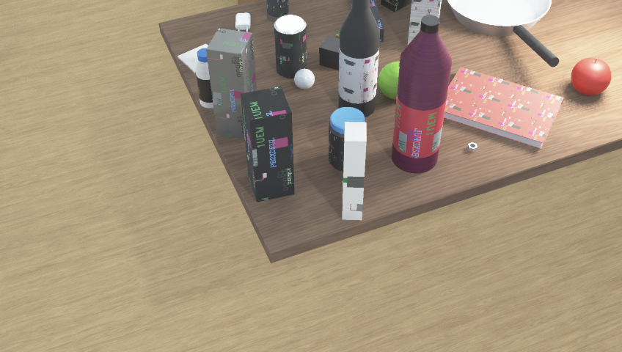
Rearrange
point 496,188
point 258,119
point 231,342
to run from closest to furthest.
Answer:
point 258,119
point 496,188
point 231,342

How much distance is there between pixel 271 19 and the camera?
1820mm

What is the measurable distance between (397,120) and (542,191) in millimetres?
1447

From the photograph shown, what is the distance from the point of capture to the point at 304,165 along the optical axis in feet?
4.89

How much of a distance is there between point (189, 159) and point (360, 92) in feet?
4.62

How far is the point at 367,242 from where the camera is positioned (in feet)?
8.38

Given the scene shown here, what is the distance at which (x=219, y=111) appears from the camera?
150.5cm

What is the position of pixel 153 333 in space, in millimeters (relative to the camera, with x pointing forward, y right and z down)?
(2317, -465, 465)

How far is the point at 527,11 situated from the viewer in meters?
1.84

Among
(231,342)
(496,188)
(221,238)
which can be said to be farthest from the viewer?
(221,238)

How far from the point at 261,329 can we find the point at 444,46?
1269mm

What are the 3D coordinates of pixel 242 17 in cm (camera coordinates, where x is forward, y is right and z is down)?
(180.8, -15.8, -36.6)

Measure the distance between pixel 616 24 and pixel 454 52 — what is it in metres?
0.40

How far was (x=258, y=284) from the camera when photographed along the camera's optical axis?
243.9 centimetres

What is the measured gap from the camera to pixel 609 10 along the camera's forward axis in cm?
184.3

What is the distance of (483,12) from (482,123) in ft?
1.34

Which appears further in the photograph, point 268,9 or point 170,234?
point 170,234

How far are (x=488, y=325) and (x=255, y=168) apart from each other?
1.23 metres

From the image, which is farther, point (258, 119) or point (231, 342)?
point (231, 342)

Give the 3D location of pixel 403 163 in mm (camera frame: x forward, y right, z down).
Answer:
(1465, 173, -23)

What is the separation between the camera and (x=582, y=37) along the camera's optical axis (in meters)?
1.77

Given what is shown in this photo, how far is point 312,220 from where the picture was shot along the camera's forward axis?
4.569ft

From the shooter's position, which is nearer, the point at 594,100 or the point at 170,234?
the point at 594,100
